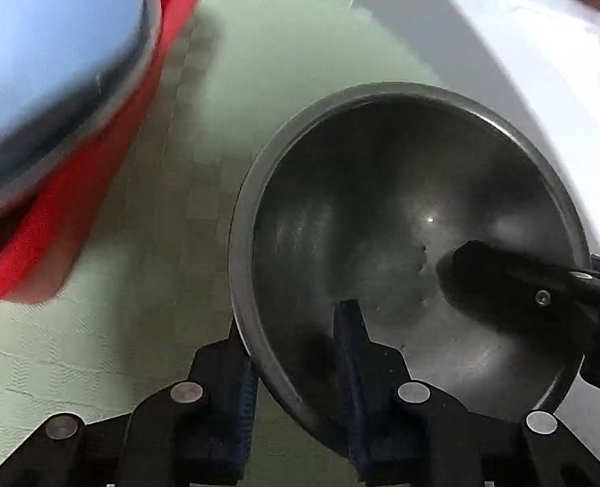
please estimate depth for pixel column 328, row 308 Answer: 15.2 centimetres.
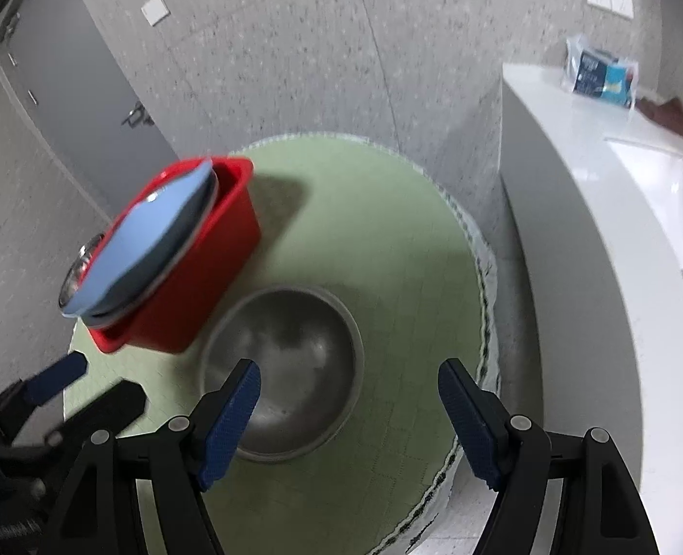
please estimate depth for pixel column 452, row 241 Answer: 23.0 centimetres.
